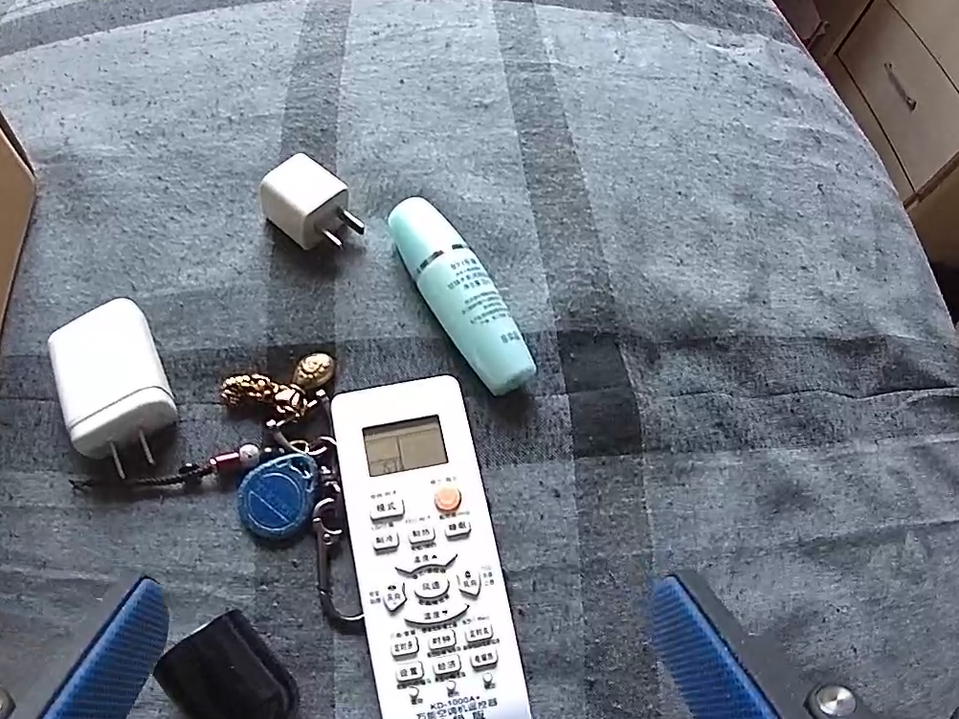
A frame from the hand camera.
> To pick up the blue tag seen at (278, 495), how wide is it across?
2.8 centimetres
> Give your best guess for how wide the teal tube seen at (436, 258) is.
2.5 centimetres
> Which is the far one, the white remote control seen at (442, 642) or the blue tag seen at (278, 495)?
the blue tag
